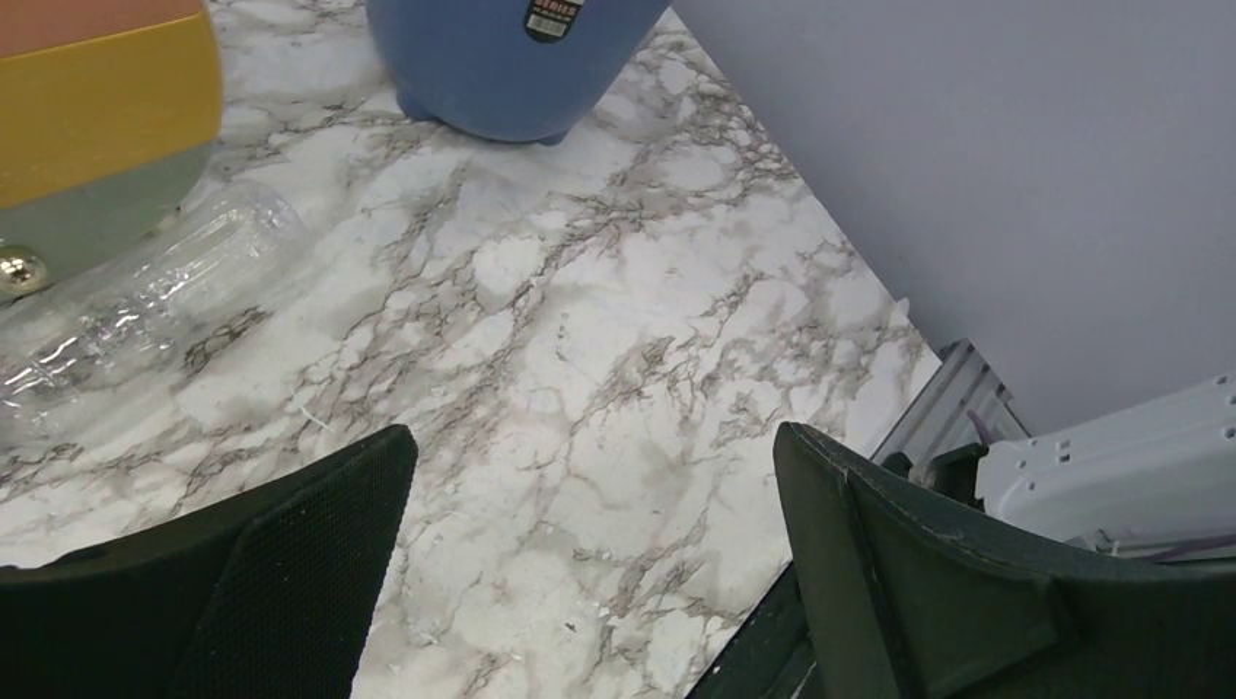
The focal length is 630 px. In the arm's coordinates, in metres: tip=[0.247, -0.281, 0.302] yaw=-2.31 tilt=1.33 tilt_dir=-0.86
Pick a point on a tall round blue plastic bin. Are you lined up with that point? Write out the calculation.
Tall round blue plastic bin: pixel (503, 66)
Where the gripper would land, going straight down: (402, 565)
Gap right in the image ≈ 0.008 m
Gap up in the image ≈ 0.317 m
Image right, in the arm's axes = (cos(yaw), sin(yaw)) = (cos(-2.31), sin(-2.31)) = (-0.674, -0.739)
Image up, in the arm's axes = (-sin(yaw), cos(yaw)) = (0.739, -0.674)
Move = gap right × image right + gap up × image up = 0.008 × (-0.674, -0.739) + 0.317 × (0.739, -0.674) = (0.229, -0.220) m
New position = tip + move = (0.247, -0.281) + (0.229, -0.220) = (0.476, -0.501) m
Length of the move = √(0.229² + (-0.220)²) = 0.318 m
Lined up (within 0.02 m)? 0.318 ≥ 0.02, so no
